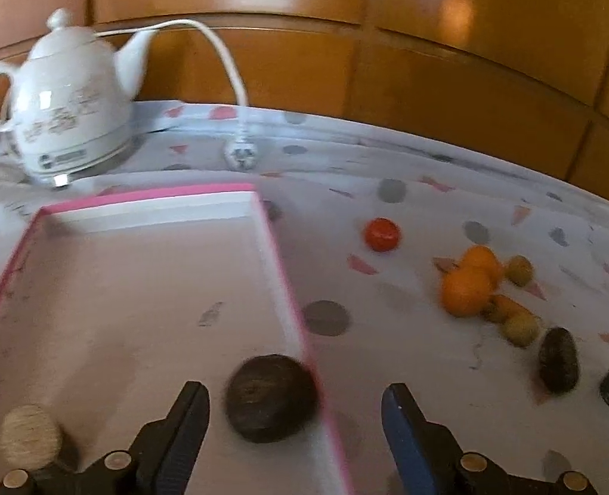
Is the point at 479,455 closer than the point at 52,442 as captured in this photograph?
Yes

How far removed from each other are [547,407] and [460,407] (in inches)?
3.01

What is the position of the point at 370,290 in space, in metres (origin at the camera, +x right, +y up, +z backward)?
(0.047, -0.030, -0.254)

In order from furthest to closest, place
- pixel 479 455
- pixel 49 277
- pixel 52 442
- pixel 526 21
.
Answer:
pixel 526 21
pixel 49 277
pixel 52 442
pixel 479 455

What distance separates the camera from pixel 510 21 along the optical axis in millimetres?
367

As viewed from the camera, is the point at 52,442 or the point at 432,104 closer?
the point at 52,442

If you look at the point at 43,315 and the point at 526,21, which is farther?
the point at 526,21

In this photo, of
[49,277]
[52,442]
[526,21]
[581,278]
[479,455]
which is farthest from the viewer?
[526,21]

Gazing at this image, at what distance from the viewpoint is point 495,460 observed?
16.0 centimetres

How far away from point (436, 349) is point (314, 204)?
0.529 feet

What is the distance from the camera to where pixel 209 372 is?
18.2 centimetres

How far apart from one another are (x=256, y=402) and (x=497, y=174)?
48.4 centimetres

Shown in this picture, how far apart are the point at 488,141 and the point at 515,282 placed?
274 millimetres

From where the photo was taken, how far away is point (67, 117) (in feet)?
0.974

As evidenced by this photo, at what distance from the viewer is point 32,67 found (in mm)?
269

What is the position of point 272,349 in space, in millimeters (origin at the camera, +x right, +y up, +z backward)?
(-18, -57, -200)

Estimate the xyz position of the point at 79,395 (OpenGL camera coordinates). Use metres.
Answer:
(-0.120, -0.075, -0.156)

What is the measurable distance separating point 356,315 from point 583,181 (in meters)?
0.543

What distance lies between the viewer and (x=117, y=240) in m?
0.258

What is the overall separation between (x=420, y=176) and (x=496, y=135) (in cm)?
17.7

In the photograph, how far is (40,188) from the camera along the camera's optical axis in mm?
326

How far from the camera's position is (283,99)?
46.4 cm

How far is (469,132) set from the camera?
0.475m
